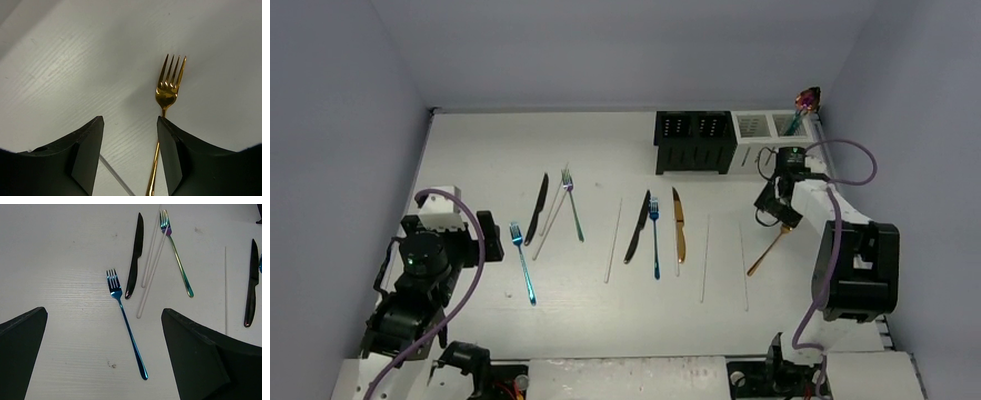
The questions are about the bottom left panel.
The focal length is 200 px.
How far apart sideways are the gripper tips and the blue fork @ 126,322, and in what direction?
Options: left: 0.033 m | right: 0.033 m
right: 0.033 m
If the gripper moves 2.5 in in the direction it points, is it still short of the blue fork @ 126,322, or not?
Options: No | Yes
Yes
